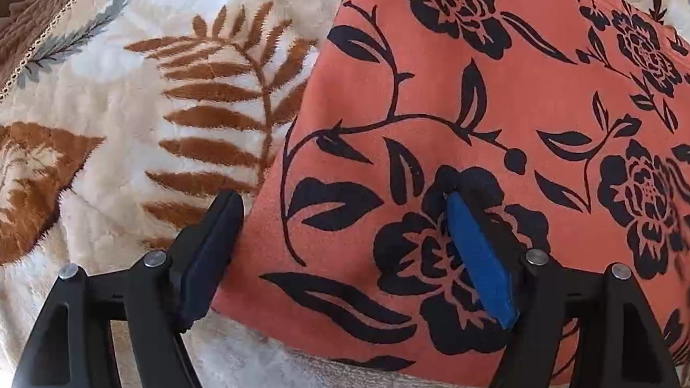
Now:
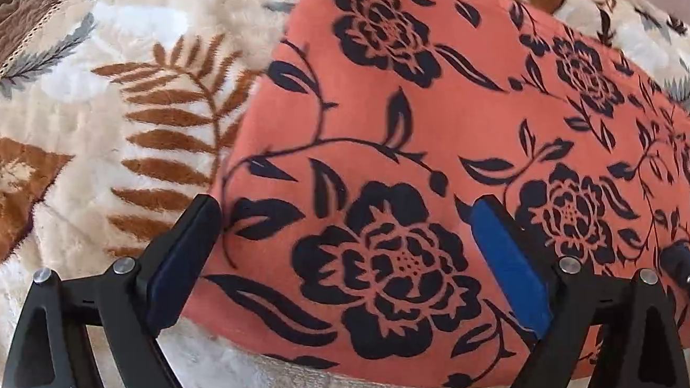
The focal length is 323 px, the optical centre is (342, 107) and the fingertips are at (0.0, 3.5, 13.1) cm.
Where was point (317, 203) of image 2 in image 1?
[395, 188]
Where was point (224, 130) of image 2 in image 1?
[276, 105]
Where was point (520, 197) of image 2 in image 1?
[601, 173]
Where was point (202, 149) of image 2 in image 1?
[251, 126]
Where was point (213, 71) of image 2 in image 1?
[261, 42]
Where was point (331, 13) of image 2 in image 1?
out of view
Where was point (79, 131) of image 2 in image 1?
[111, 111]
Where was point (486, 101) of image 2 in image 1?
[558, 73]
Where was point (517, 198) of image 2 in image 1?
[598, 174]
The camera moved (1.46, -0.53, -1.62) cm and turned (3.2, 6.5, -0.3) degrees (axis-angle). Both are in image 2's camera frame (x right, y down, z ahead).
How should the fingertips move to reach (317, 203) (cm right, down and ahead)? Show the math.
Same point in image 1: (395, 188)
Lens distortion: small
Without the rotation = (395, 188) rotated by (-3.2, -6.5, 0.3) degrees = (358, 207)
Disparity in x = 358 - 317 = 41 px
Pixels from centre = 358 - 342 = 16 px
Depth = (focal length × move right - pixels from centre × move ahead) / disparity = (323 × 1.46 - 16 × (-1.62)) / 41 = (471.58 - (-25.92)) / 41 = 497.5 / 41 = 12.1 cm
Right of the camera = (x - centre x) × depth / focal length = (317 - 342) × 12.1 / 323 = -0.9 cm
Down from the camera = (y - centre y) × depth / focal length = (203 - 107) × 12.1 / 323 = 3.6 cm
Offset = (right, down, depth) - fingertips = (-0.9, 3.6, 12.1) - (0.0, 3.5, 13.1) = (-0.9, 0.1, -1.0) cm
Between the fingers? yes
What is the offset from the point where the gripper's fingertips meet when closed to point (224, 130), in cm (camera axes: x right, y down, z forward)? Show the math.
Same point in image 1: (276, 105)
Lens distortion: too large to triangulate
Depth by eye ≈ 16.7 cm
Right of the camera ≈ -6.4 cm
Down from the camera ≈ 1.3 cm
Offset = (right, down, depth) - fingertips = (-6.4, 1.3, 16.7) - (0.0, 3.5, 13.1) = (-6.4, -2.2, 3.6) cm
Between the fingers? no
